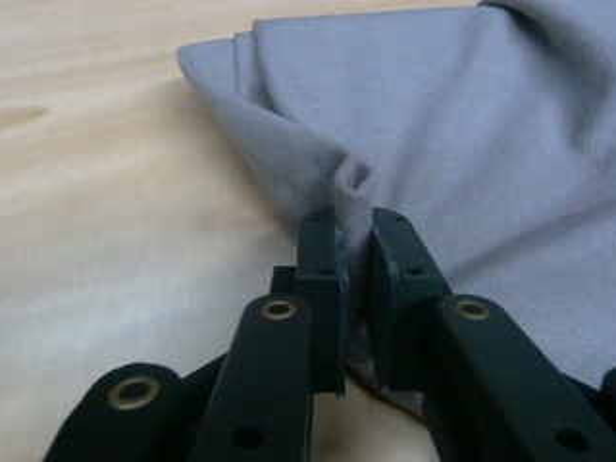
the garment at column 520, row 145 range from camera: 12.6 cm
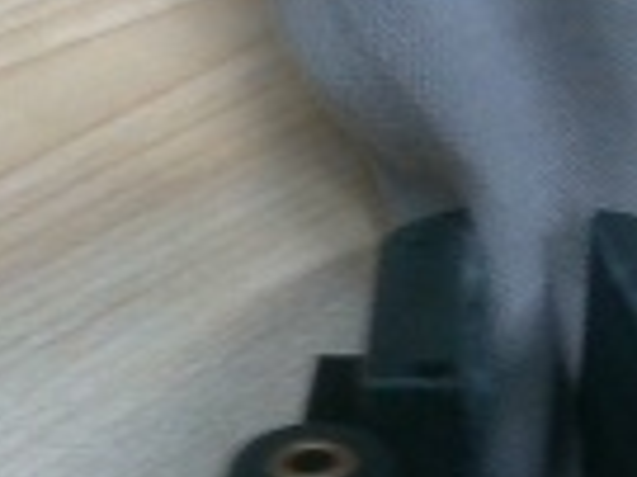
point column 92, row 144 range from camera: 12.6 cm
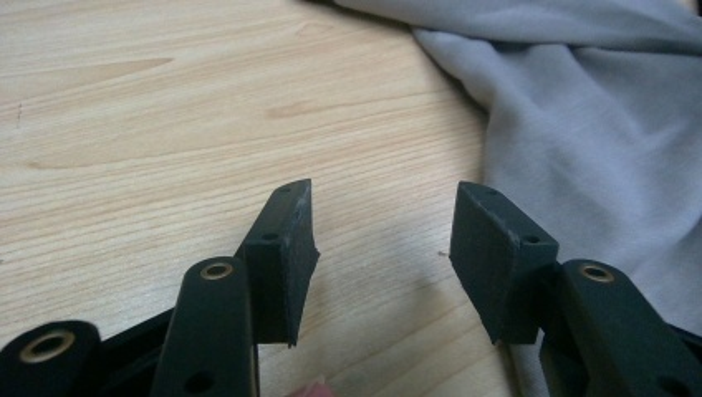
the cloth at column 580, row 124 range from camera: 15.1 cm
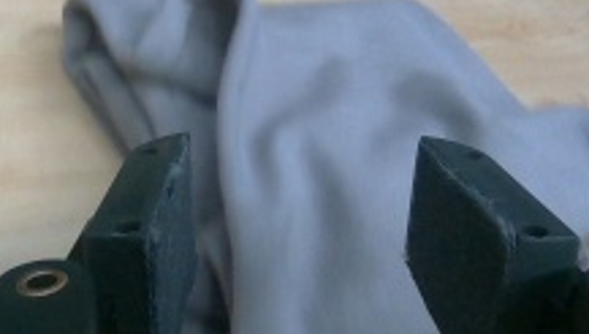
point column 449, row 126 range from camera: 22.1 cm
